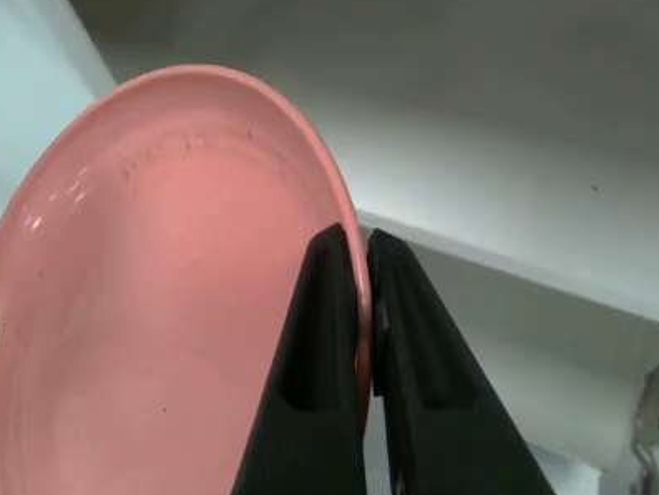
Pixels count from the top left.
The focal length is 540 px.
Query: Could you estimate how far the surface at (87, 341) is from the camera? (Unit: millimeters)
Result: Roughly 186mm.
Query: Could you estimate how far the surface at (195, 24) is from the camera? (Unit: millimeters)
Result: Roughly 374mm.
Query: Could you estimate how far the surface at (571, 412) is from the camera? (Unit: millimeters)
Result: Roughly 454mm.
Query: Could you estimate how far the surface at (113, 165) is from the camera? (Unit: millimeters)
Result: Roughly 186mm.
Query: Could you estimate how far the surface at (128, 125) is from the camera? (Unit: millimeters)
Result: Roughly 181mm.
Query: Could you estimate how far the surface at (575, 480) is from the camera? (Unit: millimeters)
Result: Roughly 546mm.
